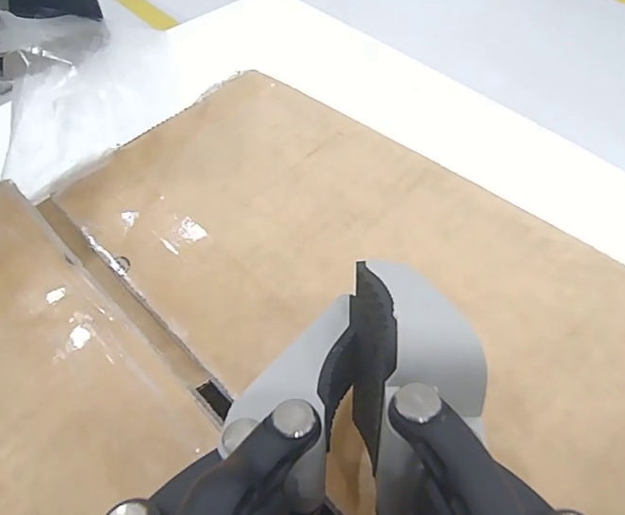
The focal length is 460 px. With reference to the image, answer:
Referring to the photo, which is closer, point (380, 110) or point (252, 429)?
point (252, 429)

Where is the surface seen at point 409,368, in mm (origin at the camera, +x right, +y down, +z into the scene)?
(19, 23, 92)

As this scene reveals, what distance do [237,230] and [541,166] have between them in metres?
0.336

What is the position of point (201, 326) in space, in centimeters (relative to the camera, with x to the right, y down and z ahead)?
(-3.6, 2.2, 14.6)

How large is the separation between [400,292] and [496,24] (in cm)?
199.9

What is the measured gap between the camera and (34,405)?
5.43 inches

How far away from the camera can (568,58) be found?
1.556 metres

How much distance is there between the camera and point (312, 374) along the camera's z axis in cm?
9.7

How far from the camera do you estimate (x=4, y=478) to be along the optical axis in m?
0.125

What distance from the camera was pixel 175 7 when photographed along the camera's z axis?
217.0cm

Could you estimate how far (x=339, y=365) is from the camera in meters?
0.103

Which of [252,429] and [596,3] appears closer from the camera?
[252,429]

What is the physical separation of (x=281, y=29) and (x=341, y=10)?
1524mm

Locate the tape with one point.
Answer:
(53, 92)

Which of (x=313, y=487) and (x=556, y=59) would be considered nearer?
(x=313, y=487)

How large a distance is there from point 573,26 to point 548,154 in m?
1.677

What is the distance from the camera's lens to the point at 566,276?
0.139 meters

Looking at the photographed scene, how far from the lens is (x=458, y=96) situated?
486 mm
